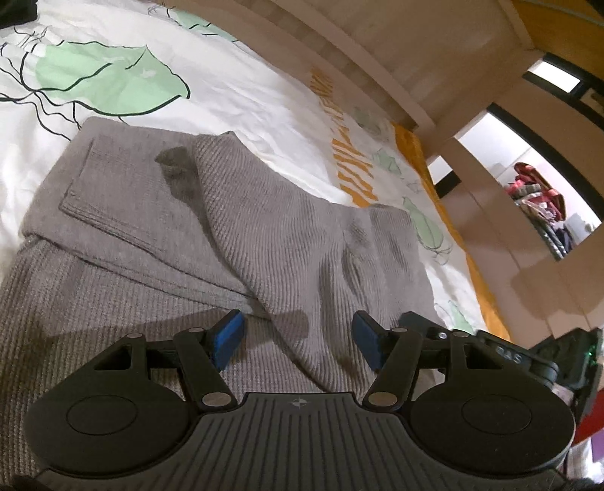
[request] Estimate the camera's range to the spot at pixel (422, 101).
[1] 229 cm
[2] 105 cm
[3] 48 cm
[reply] [2]
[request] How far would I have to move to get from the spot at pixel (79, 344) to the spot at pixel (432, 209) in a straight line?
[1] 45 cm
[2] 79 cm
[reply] [2]
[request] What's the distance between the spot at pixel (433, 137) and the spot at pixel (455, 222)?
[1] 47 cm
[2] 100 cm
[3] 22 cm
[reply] [1]
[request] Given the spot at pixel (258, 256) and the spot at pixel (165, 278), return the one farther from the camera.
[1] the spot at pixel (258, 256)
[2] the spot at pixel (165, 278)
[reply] [1]
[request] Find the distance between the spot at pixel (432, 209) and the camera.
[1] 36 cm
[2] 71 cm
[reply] [2]
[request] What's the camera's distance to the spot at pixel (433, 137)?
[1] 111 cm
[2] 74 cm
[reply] [1]
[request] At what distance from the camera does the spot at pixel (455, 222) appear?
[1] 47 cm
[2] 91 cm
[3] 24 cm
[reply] [2]
